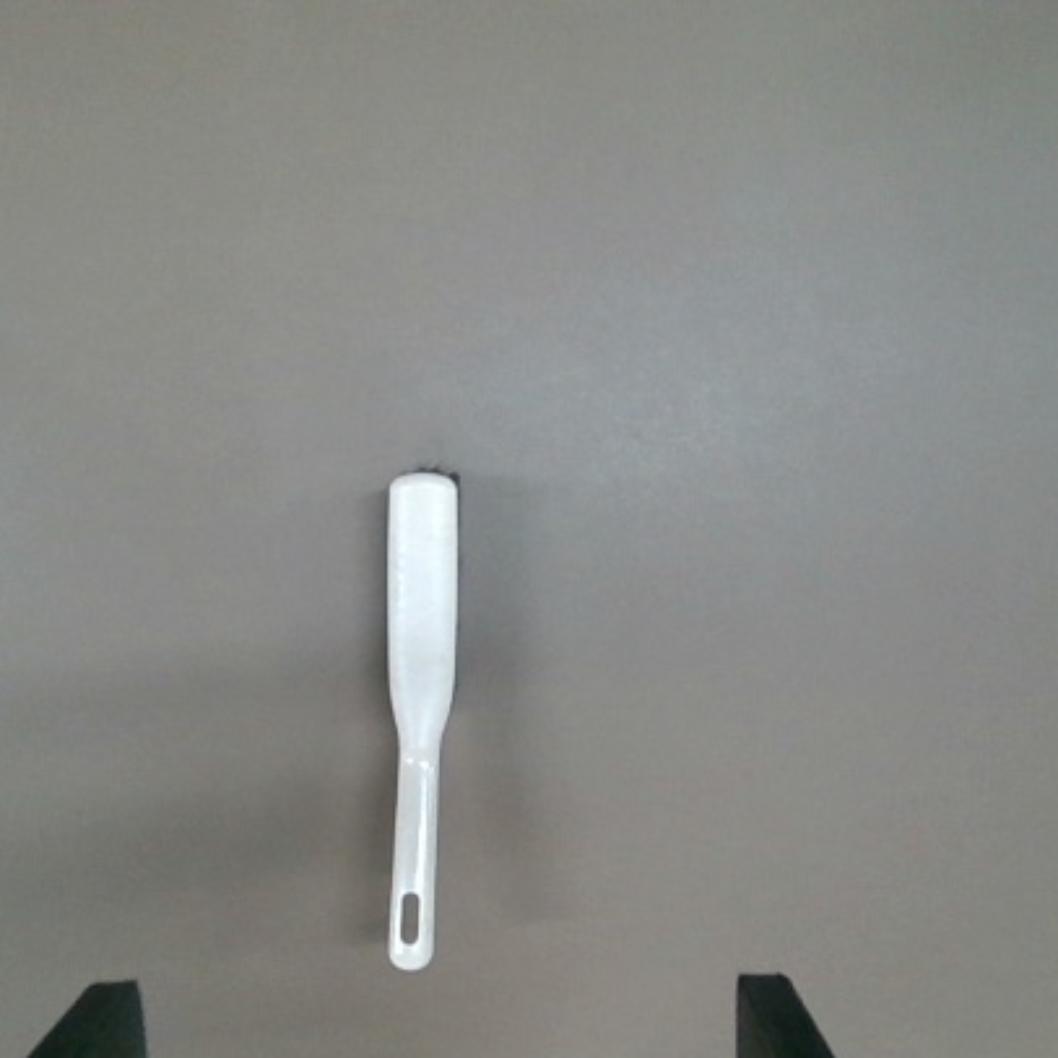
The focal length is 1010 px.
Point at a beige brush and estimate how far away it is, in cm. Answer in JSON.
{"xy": [419, 703], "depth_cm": 56.5}
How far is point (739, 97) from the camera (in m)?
0.57
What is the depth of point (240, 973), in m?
0.64
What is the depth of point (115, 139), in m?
0.57
